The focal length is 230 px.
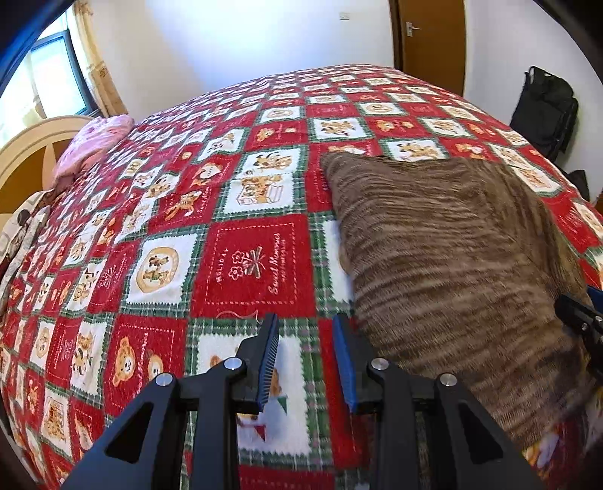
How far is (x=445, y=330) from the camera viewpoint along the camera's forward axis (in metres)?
0.090

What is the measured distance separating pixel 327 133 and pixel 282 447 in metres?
0.349

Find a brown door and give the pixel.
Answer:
(433, 42)

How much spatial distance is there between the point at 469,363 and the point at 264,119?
1.447 ft

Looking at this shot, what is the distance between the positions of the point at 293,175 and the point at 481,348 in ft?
0.742

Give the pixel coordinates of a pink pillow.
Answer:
(94, 143)

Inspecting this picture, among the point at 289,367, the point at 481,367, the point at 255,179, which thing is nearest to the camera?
the point at 481,367

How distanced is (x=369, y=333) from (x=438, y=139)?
0.999ft

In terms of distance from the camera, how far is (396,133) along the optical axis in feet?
0.915

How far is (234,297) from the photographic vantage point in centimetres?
15.6

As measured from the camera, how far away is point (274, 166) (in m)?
0.259

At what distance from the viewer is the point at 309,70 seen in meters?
0.864

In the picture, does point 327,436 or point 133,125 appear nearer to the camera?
point 327,436

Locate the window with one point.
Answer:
(49,75)

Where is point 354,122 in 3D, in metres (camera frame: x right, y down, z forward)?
(0.079, -0.217, 0.314)

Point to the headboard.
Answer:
(26, 151)

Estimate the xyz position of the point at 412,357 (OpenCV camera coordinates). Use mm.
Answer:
(48, 42, 88)

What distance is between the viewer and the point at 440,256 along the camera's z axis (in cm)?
11.2

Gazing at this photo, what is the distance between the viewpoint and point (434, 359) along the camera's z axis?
0.282 feet

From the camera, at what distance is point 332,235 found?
179 millimetres

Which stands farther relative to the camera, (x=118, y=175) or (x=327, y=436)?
(x=118, y=175)
